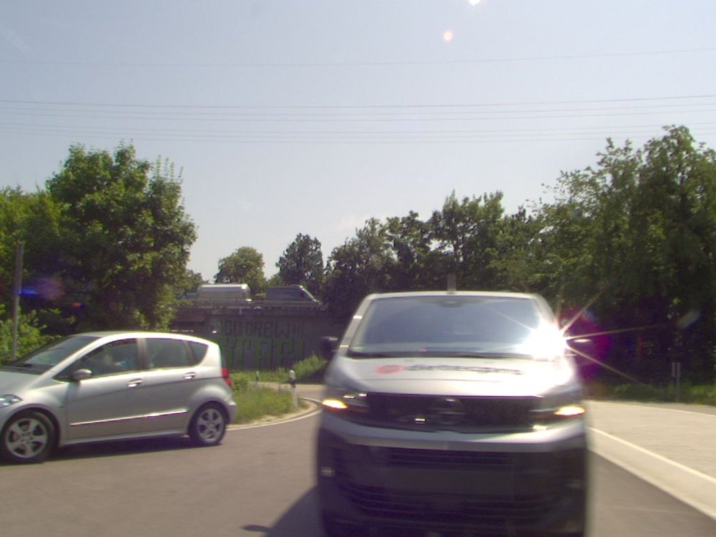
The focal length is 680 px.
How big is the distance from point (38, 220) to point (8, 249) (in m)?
1.50

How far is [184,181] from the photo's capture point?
24.1 m

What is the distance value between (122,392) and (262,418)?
7.02m

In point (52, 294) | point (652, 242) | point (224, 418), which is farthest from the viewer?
point (652, 242)

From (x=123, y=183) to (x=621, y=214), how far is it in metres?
21.3

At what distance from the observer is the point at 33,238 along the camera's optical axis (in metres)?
21.9

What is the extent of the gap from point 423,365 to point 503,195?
5471 cm

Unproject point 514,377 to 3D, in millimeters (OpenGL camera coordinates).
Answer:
(1017, -685, -4462)

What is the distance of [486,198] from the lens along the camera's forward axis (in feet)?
189

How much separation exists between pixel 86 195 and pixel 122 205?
143 cm

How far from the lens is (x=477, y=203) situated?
54923mm

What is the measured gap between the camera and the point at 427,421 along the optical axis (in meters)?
4.34

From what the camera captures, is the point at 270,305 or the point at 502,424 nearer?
the point at 502,424

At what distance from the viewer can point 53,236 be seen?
20.6 meters

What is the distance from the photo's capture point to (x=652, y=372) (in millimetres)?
32961

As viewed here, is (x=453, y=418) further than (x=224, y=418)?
No

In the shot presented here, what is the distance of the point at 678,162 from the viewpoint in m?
32.4

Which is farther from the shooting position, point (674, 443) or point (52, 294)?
point (52, 294)

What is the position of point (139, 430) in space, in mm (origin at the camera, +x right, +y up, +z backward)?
(-2858, -2043, -8622)

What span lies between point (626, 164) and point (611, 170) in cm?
67

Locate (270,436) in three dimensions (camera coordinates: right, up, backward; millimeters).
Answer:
(-1461, -2695, -11091)

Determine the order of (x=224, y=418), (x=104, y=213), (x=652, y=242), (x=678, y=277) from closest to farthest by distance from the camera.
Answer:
(x=224, y=418) < (x=104, y=213) < (x=678, y=277) < (x=652, y=242)

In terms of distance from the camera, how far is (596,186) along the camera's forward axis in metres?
36.8
